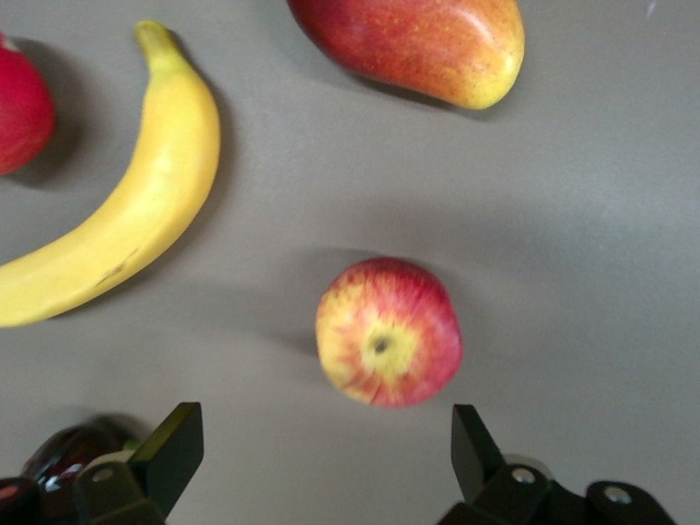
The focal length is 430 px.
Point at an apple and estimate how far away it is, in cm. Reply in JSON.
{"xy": [389, 330], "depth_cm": 19.2}
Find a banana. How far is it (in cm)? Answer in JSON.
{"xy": [132, 208], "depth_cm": 20.9}
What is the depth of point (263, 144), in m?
0.236
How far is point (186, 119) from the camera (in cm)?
20.7
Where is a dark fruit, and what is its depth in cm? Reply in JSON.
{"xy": [60, 464], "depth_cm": 23.1}
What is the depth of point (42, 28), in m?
0.228
